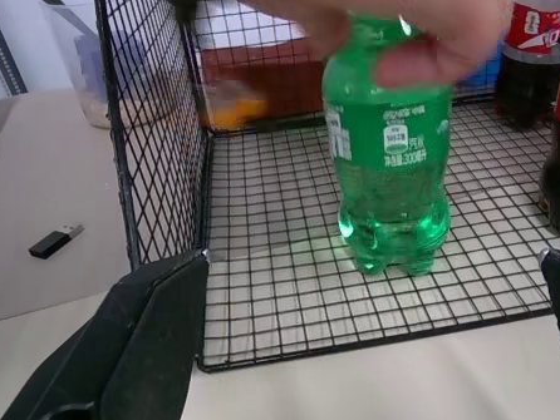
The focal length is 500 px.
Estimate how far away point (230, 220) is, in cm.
33.5
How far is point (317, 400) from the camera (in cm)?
21.8
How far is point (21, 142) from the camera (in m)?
0.467
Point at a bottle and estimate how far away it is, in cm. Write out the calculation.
Pixel: (389, 179)
Opposite edges: (329, 144), (448, 148)
Size in pixels = sqrt((448 - 329)**2 + (148 - 144)**2) = 119 px
Actual size ~ 5.7 cm
Distance = focal length * actual size / size in pixels = 500 * 5.7 / 119 = 23.9 cm
